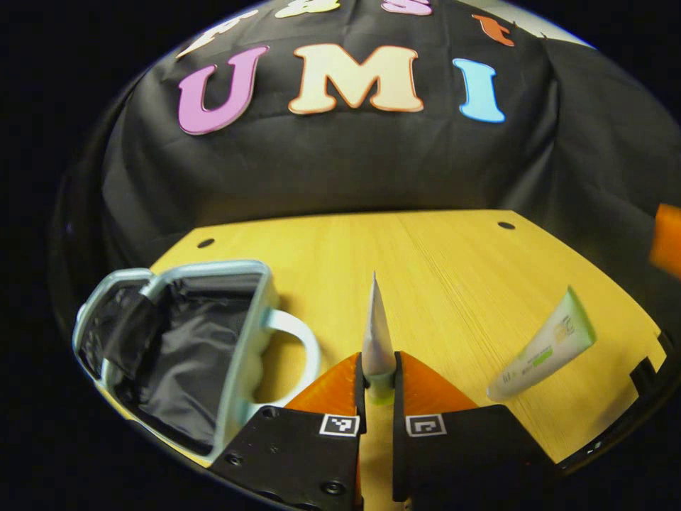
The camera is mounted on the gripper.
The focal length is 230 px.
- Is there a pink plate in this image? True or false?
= False
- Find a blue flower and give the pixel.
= Can't see any blue flower
- At which pixel can you see the open light-blue suitcase, and how far away, in m?
= [242, 312], 0.291 m
